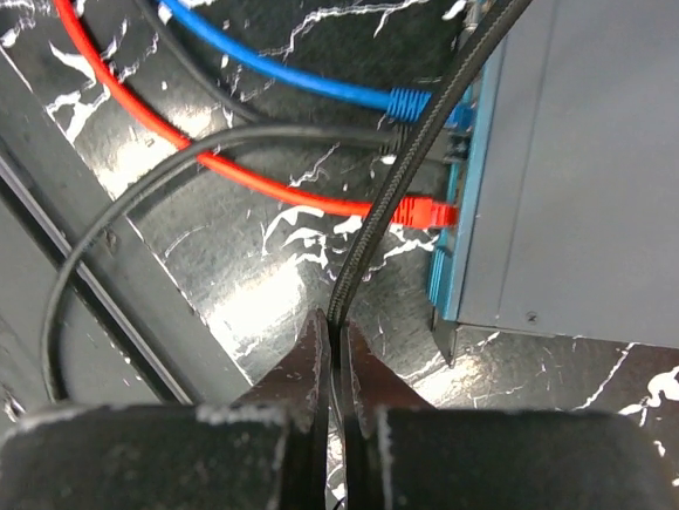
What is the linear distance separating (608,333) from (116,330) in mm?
228

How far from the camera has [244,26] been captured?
0.21 meters

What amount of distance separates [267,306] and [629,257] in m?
0.16

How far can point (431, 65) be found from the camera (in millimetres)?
209

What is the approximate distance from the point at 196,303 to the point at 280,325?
43 mm

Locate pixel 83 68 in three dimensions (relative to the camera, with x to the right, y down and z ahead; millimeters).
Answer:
(-116, -84, 209)

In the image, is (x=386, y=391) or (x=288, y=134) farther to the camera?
(x=288, y=134)

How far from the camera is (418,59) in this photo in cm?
20.8

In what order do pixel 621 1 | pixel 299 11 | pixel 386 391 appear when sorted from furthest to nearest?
pixel 299 11, pixel 621 1, pixel 386 391

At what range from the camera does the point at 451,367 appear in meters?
0.23

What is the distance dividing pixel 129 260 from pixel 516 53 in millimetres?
192

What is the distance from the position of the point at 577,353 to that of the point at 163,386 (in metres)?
0.21

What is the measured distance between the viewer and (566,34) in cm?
16.6

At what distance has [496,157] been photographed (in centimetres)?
17.3

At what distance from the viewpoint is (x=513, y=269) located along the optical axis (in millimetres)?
180

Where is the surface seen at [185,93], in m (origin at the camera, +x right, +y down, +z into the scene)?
(-0.070, -0.074, 0.211)

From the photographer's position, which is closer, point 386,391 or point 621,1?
point 386,391

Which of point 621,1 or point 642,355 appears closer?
point 621,1

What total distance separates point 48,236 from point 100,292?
1.44 inches

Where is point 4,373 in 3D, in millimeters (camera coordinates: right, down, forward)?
(-170, 60, 229)

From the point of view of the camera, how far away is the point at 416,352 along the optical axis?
231 mm

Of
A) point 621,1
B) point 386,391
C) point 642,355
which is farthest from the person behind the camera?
point 642,355

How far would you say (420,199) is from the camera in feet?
0.65
